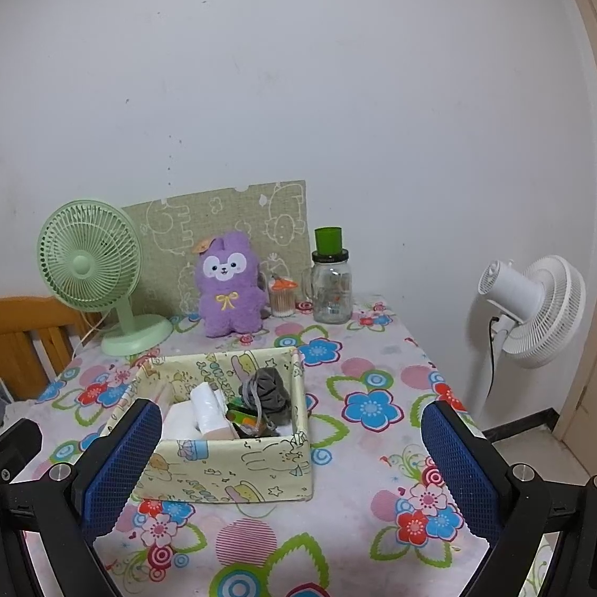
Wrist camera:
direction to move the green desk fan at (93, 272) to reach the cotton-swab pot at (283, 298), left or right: right
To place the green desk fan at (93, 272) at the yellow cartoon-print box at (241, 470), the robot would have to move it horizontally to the right in the image.
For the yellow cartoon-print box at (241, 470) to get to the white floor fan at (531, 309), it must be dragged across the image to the right.
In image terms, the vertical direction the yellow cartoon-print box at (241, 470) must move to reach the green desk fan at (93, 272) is up.
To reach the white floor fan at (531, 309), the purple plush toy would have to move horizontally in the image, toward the right.
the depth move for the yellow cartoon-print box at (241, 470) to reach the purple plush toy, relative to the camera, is farther
